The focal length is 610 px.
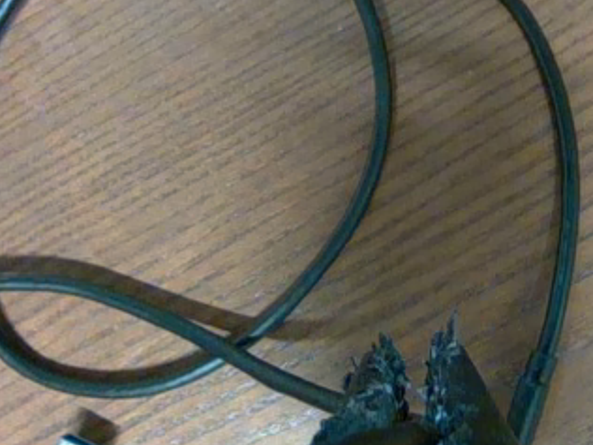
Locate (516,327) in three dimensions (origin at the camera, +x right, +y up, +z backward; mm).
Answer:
(55, -26, -147)

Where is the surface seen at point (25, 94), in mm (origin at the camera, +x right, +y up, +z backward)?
(-82, 40, -200)

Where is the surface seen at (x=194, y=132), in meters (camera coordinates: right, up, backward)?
(-0.028, 0.026, -0.181)

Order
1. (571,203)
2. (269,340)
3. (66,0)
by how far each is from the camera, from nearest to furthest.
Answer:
1. (571,203)
2. (269,340)
3. (66,0)

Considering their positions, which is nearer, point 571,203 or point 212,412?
point 571,203

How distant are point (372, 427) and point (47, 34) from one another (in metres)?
0.175

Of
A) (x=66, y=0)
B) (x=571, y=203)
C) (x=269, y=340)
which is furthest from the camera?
(x=66, y=0)

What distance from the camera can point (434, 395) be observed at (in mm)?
76

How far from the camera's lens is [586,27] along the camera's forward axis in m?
0.153

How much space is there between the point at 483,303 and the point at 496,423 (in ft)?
0.285

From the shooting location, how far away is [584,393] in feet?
0.461

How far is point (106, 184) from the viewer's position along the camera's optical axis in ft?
0.613

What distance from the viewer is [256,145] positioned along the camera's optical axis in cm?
17.5

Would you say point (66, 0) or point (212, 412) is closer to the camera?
point (212, 412)

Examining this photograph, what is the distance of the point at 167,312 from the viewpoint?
17.3 cm

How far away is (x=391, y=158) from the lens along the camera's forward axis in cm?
16.3

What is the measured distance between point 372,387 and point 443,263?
80 mm

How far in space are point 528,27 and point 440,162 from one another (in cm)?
4.4

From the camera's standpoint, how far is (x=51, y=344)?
0.184 meters

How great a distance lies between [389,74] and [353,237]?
4.6cm

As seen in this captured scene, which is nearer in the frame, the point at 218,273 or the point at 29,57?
the point at 218,273

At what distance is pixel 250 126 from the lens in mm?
177

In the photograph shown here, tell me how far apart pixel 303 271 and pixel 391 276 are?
24 millimetres
